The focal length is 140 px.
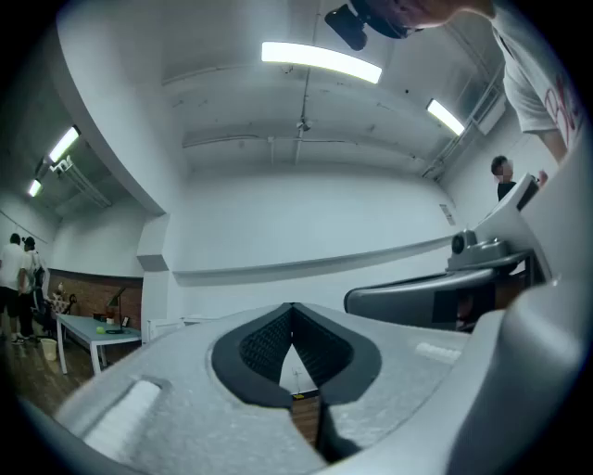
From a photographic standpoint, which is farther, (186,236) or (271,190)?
(271,190)

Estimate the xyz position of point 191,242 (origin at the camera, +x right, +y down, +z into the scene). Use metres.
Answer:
(-1.182, 0.084, 1.406)

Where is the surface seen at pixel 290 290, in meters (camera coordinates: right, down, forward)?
(-0.033, 0.604, 1.456)

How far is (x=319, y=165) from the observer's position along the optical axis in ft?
7.30

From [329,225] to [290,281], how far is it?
81.1 centimetres

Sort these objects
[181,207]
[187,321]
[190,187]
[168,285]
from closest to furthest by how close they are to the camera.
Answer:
[187,321] → [168,285] → [181,207] → [190,187]

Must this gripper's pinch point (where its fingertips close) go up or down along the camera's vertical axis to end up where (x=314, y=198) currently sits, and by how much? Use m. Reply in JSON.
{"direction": "up", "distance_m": 0.552}

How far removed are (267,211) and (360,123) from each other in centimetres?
214.6

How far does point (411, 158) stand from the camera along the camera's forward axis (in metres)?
2.24

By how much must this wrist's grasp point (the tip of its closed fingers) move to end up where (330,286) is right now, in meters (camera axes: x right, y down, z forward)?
(0.413, 0.529, 1.406)

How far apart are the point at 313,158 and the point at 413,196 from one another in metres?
2.15

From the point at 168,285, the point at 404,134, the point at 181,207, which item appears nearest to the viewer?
the point at 168,285

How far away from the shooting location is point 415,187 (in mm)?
2411

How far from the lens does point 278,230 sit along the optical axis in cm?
158.6

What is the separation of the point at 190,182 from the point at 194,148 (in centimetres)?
51.4

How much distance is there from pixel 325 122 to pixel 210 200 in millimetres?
2079

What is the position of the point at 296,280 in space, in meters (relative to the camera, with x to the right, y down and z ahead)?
(0.038, 0.505, 1.512)

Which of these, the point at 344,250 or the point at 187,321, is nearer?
the point at 187,321

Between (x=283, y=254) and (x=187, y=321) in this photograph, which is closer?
(x=187, y=321)

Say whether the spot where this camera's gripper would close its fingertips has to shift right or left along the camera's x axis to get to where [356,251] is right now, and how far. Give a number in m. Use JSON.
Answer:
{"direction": "right", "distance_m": 0.732}

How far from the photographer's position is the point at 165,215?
1321mm

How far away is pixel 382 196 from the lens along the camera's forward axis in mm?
2084

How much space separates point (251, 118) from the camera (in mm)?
1604

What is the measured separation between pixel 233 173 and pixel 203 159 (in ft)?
1.90

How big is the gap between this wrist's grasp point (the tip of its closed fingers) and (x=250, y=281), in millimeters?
1499

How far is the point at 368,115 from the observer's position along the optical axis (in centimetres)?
169.8

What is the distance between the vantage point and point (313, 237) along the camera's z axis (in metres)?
1.59
